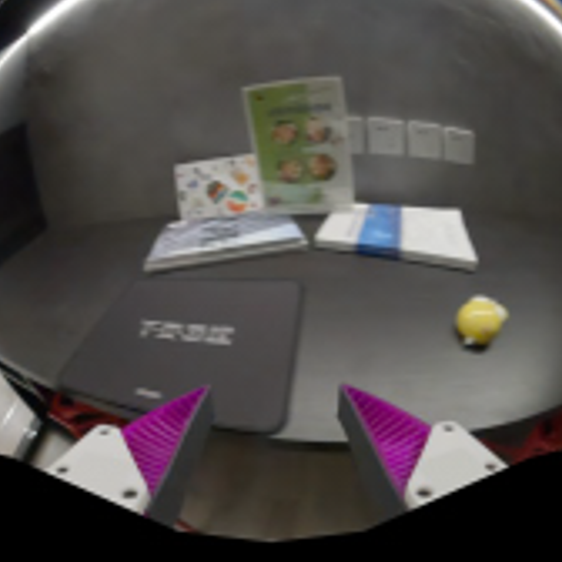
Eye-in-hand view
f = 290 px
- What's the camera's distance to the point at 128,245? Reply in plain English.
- The point at 128,245 has a depth from the camera of 0.628 m.
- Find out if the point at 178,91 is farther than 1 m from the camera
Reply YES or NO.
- NO
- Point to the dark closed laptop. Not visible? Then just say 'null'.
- 185,342
